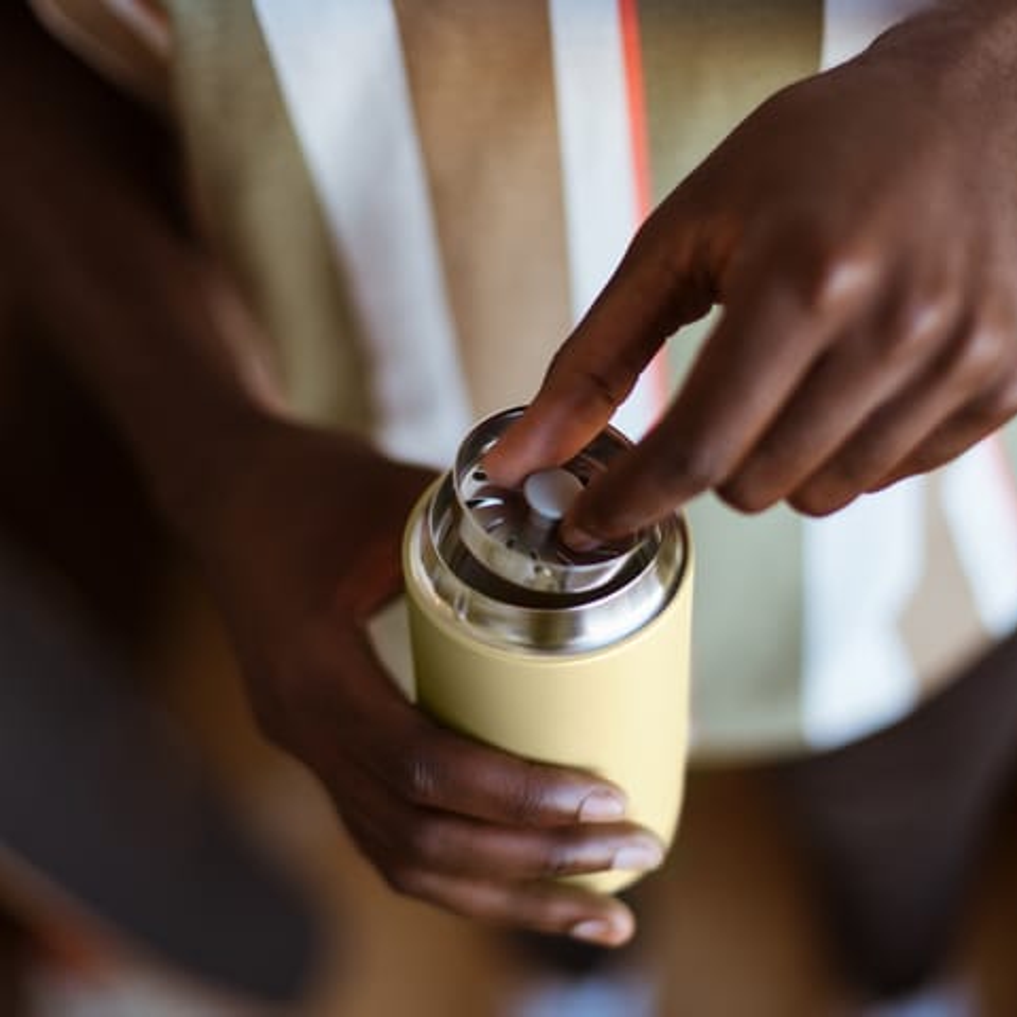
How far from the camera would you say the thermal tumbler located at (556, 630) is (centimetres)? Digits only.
62.9
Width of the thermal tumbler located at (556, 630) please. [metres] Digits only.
0.080
